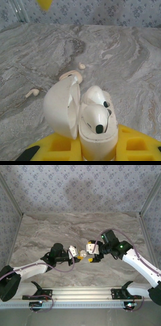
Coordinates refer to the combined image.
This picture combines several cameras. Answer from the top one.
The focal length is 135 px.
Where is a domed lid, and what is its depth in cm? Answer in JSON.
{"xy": [61, 108], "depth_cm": 5.8}
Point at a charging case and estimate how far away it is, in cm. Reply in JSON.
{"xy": [98, 141], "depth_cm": 5.7}
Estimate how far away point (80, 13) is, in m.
0.606
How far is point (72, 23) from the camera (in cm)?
64.7
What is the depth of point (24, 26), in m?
0.608
